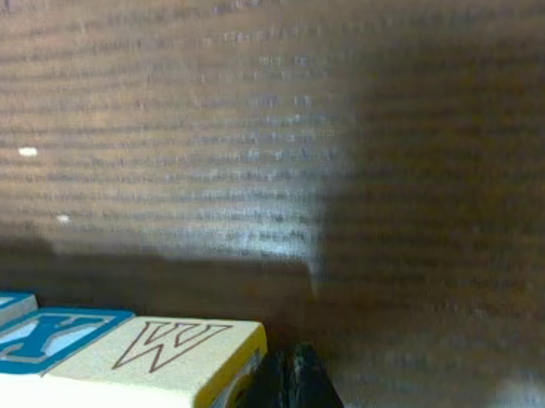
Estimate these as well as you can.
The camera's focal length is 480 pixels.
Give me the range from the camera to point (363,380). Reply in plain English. 9.2 cm, roughly.
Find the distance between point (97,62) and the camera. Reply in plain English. Close to 10.0 cm.
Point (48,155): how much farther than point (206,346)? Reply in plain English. Looks like 2.2 cm.
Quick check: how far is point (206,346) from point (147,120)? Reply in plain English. I get 4.7 cm.
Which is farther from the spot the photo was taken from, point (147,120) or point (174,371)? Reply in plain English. point (147,120)
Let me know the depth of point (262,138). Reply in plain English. About 9.1 cm.
